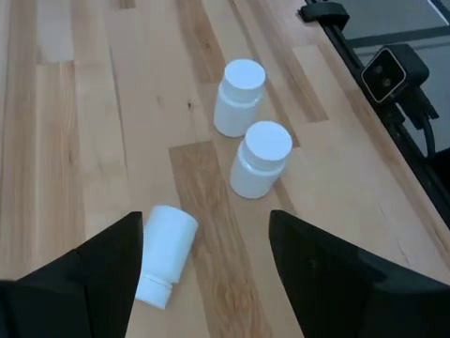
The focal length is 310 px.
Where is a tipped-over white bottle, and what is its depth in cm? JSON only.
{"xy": [171, 228], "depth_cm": 22.9}
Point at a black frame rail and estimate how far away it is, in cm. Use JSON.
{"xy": [396, 117], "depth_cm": 32.2}
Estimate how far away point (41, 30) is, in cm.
38.6
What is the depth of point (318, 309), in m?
0.076
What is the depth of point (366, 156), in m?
0.305
